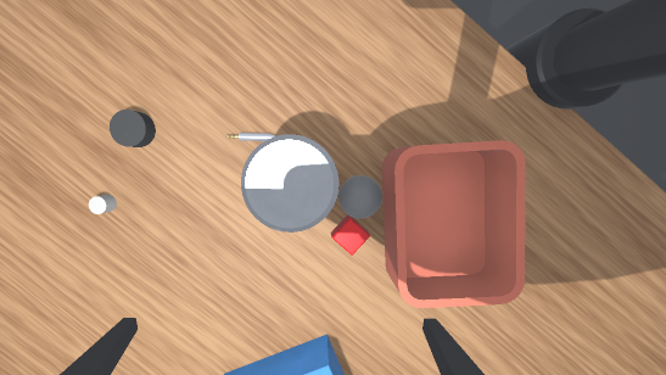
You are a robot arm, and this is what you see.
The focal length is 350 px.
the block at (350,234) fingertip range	22.4 cm
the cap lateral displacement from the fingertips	left: 19.9 cm
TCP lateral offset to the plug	left: 4.7 cm
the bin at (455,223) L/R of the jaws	right
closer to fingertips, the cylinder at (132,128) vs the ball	the ball
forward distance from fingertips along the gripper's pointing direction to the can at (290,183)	14.2 cm
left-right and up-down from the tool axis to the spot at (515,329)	right: 23.5 cm, then down: 17.6 cm
